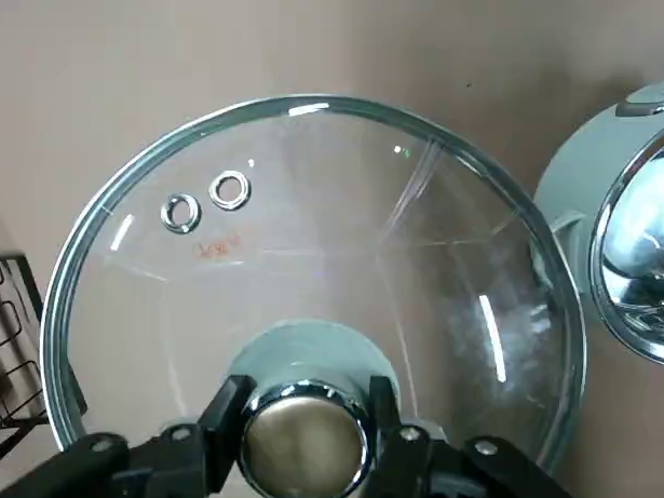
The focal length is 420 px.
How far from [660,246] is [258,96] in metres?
0.451

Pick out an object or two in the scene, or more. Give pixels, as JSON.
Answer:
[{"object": "glass lid", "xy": [309, 230]}]

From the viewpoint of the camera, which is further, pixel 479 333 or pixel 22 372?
pixel 22 372

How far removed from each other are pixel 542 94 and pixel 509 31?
0.237ft

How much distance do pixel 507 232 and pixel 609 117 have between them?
266 millimetres

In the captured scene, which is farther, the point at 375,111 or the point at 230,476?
the point at 375,111

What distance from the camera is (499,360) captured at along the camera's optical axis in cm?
21.6

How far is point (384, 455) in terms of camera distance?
0.094 metres

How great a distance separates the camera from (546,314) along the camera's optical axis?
203 millimetres

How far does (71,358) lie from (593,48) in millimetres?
518

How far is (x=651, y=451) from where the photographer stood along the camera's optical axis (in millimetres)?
553

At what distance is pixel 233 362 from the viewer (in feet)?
0.493

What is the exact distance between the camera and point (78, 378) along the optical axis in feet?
0.645

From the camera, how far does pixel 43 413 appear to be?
0.554 m

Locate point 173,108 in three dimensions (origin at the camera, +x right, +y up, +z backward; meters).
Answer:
(-0.170, 0.150, -0.449)

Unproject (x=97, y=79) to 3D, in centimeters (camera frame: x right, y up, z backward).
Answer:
(-24.8, 17.9, -44.3)

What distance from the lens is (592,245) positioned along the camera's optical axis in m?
0.344

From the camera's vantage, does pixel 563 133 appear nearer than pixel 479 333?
No
